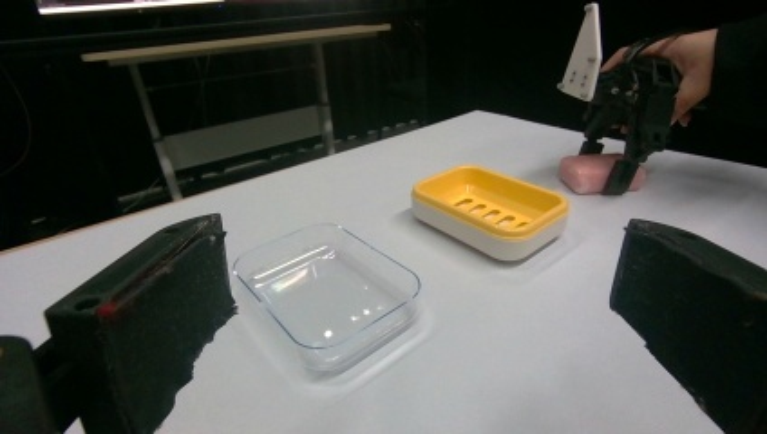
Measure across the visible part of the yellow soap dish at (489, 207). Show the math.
Physical size ≈ 14.0 cm
Opposite edges: (412, 188), (558, 236)
Size in pixels = √((558 - 412)² + (236 - 188)²) = 154 px
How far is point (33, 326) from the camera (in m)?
0.297
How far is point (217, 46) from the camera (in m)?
1.207
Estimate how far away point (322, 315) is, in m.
0.288
